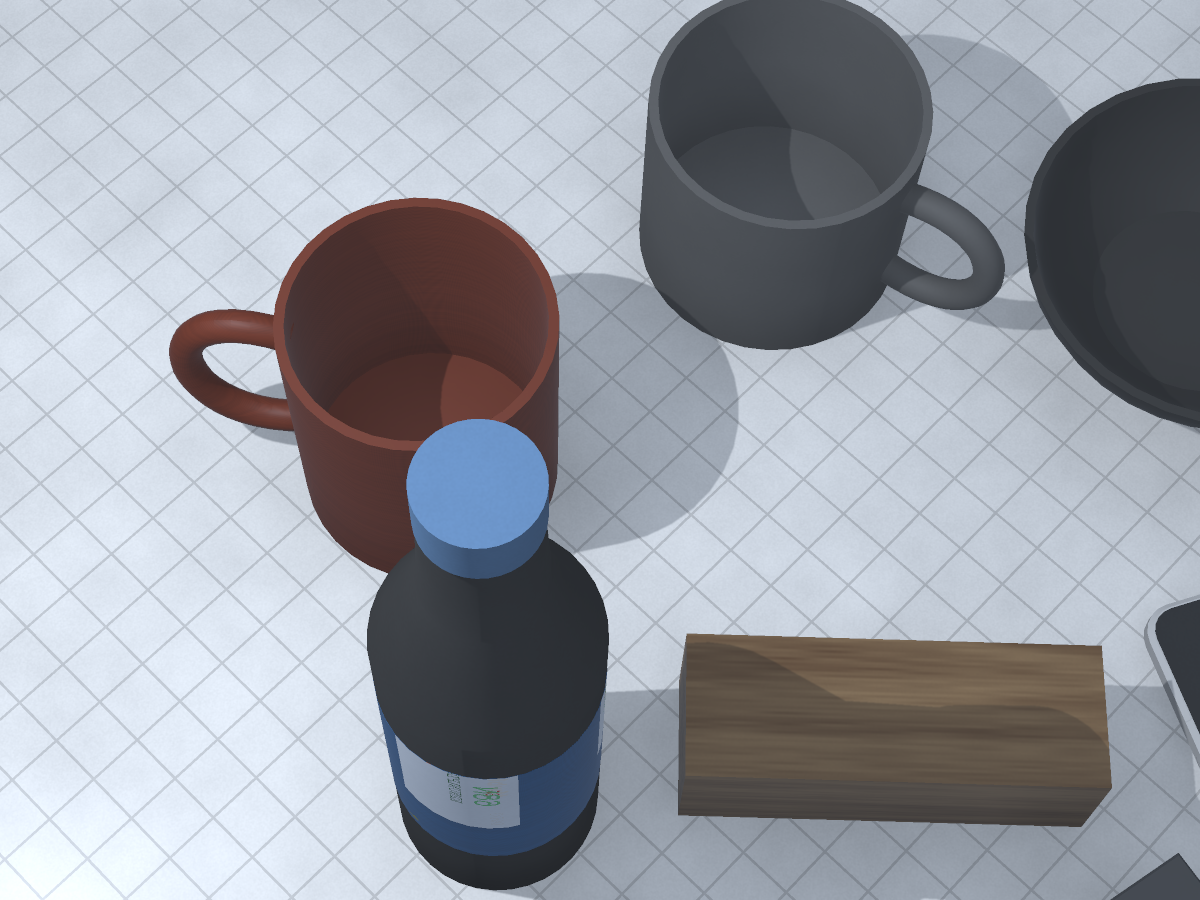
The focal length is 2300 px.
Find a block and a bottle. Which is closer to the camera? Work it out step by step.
Block: at (892, 730), depth ≈ 66.1 cm
Bottle: at (489, 665), depth ≈ 53.2 cm
Compare the depths: 53.2 < 66.1
Closer to the camera: bottle
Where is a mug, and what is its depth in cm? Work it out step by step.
Position in the image: (392, 356)
Edges: (300, 456), (553, 288)
Size in pixels = √((553 - 300)² + (456 - 288)²) = 304 px
Actual size ≈ 9.2 cm
Depth = focal length · actual size / size in pixels = 2300 · 9.2 / 304 = 69.6 cm
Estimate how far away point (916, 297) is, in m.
0.745
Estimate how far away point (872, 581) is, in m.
0.725
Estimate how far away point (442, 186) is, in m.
0.782
